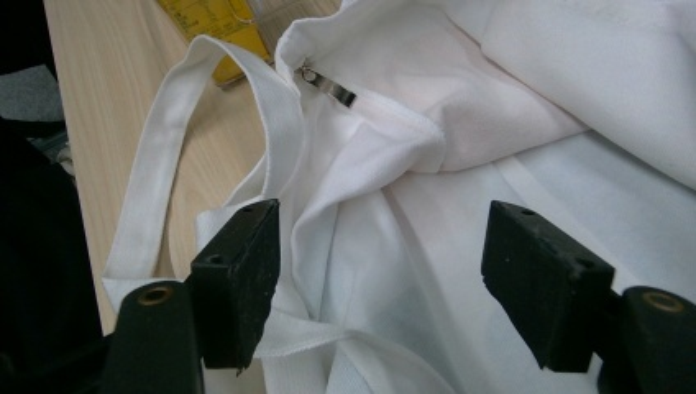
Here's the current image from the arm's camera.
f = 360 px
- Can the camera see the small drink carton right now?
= No.
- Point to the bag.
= column 427, row 197
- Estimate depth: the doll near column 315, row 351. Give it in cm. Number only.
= Not in the image.
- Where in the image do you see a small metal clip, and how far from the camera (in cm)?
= column 329, row 84, 19.3 cm
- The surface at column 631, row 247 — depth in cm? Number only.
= 15.6
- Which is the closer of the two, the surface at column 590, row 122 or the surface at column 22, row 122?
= surface at column 590, row 122
